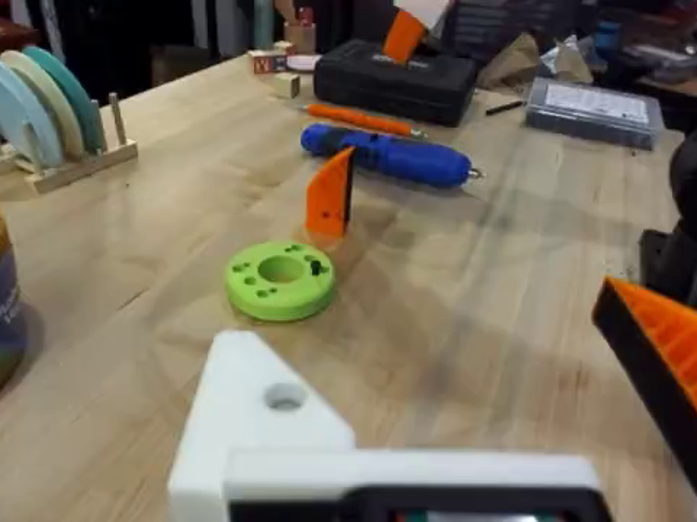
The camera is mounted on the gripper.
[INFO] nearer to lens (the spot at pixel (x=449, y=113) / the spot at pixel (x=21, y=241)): spot at pixel (x=21, y=241)
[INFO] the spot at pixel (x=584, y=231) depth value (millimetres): 566
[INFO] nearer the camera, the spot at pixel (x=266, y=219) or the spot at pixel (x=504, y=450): spot at pixel (x=504, y=450)
